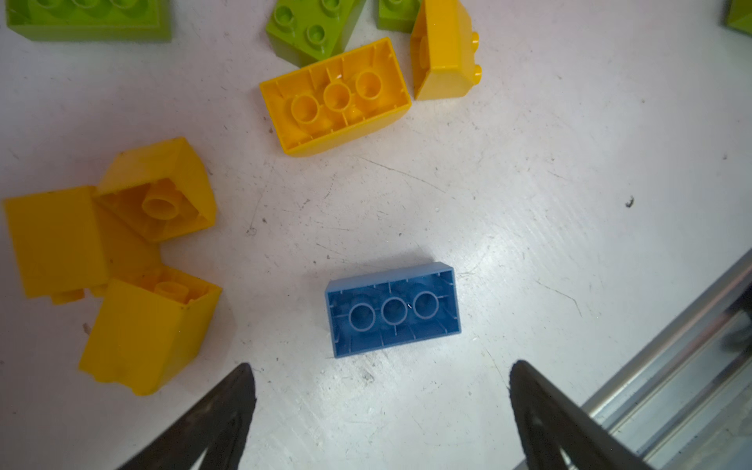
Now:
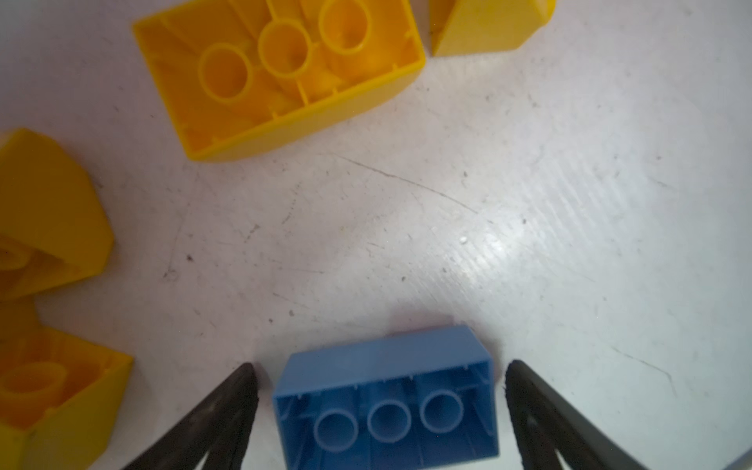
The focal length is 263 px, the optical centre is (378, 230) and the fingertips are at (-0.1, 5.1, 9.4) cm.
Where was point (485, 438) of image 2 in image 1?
[452, 320]
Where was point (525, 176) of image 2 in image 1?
[472, 170]
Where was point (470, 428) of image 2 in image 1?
[442, 317]
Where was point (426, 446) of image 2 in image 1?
[416, 329]
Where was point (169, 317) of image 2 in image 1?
[248, 260]
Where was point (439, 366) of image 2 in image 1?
[423, 274]
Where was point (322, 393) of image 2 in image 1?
[353, 292]
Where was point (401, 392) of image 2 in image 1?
[401, 293]
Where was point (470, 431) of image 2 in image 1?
[442, 319]
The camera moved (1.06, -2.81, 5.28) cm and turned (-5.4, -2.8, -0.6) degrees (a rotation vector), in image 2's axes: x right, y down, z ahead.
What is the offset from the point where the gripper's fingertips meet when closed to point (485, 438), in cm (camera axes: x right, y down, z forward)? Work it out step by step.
In image 1: (452, 320)
Lens distortion: small
Without the rotation = (452, 320) rotated by (5.4, 2.8, 0.6) degrees = (463, 295)
Parallax in y = 295 − 438 = -143 px
Pixels from centre = 295 − 230 = 65 px
Depth = (focal length × move down − pixels from centre × move ahead) ÷ parallax = (263 × (-2.81) − 65 × 5.28) ÷ (-143) = (-739.03 − 343.2) ÷ (-143) = -1082.23 ÷ (-143) = 7.6 cm
Right of the camera ≈ 3.1 cm
Down from the camera ≈ 5.6 cm
Offset = (right, down, depth) − fingertips = (3.1, 5.6, 7.6) − (-0.1, 5.1, 9.4) = (3.2, 0.5, -1.8) cm
Is that point where the fingertips would close? maybe
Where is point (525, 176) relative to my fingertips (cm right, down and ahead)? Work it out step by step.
In image 1: (472, 170)
Lens distortion: small
Without the rotation = (472, 170) rotated by (5.4, 2.8, 0.6) degrees = (490, 143)
Parallax in x = 490 − 525 = -35 px
Pixels from centre = 490 − 378 = 112 px
Depth = (focal length × move right − pixels from centre × move ahead) ÷ parallax = (263 × 1.06 − 112 × 5.28) ÷ (-35) = (278.78 − 591.36) ÷ (-35) = -312.58 ÷ (-35) = 8.9 cm
Right of the camera = (x − centre x) × depth ÷ focal length = (525 − 378) × 8.9 ÷ 263 = 5.0 cm
Down from the camera = (y − centre y) × depth ÷ focal length = (176 − 230) × 8.9 ÷ 263 = -1.8 cm
Offset = (right, down, depth) − fingertips = (5.0, -1.8, 8.9) − (-0.1, 5.1, 9.4) = (5.1, -6.9, -0.5) cm
Is that point where the fingertips would close? no
